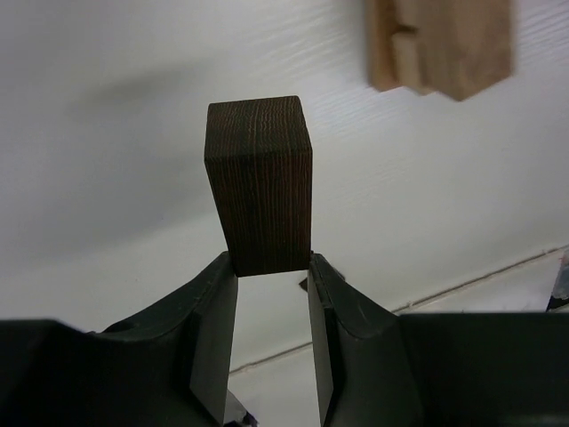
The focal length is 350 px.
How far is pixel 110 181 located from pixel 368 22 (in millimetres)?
189

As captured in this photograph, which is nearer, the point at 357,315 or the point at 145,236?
the point at 357,315

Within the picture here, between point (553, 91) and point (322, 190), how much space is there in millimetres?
191

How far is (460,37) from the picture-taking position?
0.482ft

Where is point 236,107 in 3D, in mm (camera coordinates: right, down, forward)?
(-16, -34, 110)

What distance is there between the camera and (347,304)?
3.37 inches

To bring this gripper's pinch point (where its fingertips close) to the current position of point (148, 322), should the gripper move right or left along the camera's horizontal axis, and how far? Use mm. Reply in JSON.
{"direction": "left", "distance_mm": 22}

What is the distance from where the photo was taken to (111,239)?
253mm

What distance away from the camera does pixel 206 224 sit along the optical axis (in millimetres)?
264

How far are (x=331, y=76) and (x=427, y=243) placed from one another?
194 mm

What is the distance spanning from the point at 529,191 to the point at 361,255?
169mm

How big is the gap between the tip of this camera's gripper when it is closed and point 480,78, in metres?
0.13

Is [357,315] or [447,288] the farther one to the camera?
[447,288]

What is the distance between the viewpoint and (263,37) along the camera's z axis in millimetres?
197

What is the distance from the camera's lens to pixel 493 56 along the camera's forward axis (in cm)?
15.5

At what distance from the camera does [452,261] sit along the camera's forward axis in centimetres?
35.9

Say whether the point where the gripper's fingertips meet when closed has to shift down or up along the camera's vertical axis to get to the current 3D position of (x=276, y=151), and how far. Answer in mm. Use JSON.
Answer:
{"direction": "up", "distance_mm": 35}

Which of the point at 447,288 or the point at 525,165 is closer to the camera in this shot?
the point at 525,165

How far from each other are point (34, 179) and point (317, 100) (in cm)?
18.5

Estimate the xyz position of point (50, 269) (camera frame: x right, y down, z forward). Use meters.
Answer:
(-0.176, 0.041, 0.256)

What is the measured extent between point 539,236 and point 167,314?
411mm

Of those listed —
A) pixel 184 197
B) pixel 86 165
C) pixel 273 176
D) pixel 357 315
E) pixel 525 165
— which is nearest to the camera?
pixel 357 315

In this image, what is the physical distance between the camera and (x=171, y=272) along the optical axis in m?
0.28

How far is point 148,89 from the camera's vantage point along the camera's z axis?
20.0cm

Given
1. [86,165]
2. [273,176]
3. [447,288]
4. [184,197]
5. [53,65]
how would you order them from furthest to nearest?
[447,288] > [184,197] > [86,165] > [53,65] > [273,176]

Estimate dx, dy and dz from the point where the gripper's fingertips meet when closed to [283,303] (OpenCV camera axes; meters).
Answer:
(0.002, 0.069, 0.189)

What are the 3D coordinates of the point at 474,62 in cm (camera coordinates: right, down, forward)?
(8.4, -6.8, 15.5)
